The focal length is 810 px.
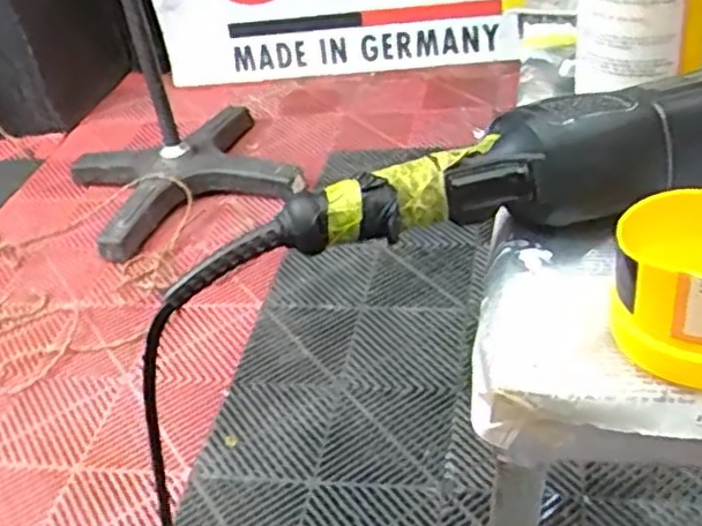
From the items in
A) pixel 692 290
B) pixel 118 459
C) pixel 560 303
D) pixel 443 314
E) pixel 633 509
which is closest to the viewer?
pixel 692 290

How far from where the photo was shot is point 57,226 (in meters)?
1.935

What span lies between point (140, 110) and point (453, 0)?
2.945ft

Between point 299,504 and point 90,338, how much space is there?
555 millimetres

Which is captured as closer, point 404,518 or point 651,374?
point 651,374

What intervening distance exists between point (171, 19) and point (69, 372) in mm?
1147

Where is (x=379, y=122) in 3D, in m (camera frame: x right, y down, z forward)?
(0.072, -0.355, 2.037)

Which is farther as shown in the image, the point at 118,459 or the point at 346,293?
the point at 346,293

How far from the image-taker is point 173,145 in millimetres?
1860

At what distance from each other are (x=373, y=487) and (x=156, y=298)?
641 mm

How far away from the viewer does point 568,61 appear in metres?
0.613

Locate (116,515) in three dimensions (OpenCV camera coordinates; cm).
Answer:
(-35.2, 37.8, 122.6)

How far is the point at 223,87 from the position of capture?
2205 mm

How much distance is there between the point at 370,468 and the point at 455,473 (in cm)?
12.9

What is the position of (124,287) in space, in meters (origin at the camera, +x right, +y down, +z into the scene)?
(-0.454, 0.050, 1.639)

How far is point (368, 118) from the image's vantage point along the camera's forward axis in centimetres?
207.0

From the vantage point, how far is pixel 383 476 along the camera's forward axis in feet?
3.937

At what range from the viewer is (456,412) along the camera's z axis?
1.270m

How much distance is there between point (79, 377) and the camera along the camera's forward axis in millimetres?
1448

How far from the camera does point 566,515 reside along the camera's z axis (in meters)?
1.106

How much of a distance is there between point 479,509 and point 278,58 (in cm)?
150.6

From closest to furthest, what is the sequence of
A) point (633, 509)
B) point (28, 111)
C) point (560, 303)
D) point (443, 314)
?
point (560, 303) < point (633, 509) < point (443, 314) < point (28, 111)

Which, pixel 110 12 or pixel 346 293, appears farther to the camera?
pixel 110 12
